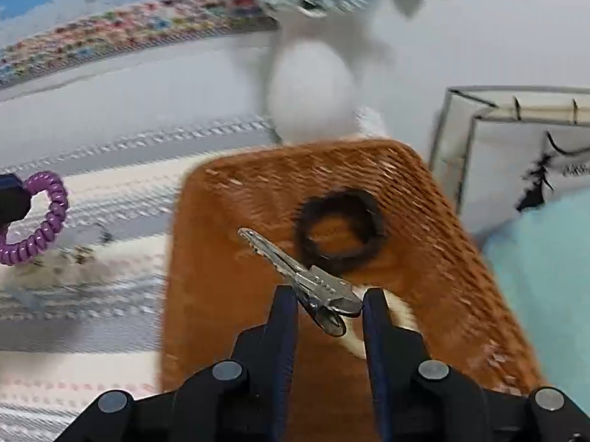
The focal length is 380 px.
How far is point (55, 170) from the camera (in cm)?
41.5
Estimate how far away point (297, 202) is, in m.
0.334
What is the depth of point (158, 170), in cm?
41.8
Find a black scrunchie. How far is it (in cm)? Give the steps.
Pixel: (351, 203)
Edges: (296, 245), (383, 220)
Apparent span = sqrt((383 - 296)**2 + (245 - 220)**2) = 91 px
Actual span ~ 6.4 cm
Depth = focal length * actual span / apparent span = 380 * 6.4 / 91 = 26.7 cm
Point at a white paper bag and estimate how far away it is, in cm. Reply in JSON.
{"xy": [510, 150], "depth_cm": 44.9}
